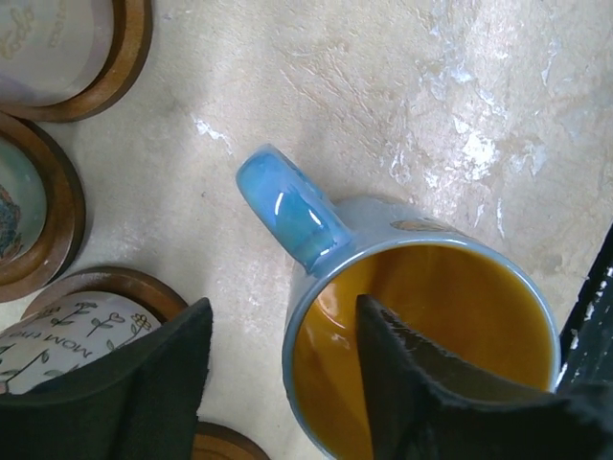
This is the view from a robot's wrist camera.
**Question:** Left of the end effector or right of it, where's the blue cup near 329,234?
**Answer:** Right.

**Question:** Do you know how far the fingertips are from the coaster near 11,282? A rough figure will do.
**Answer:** Approximately 18 cm.

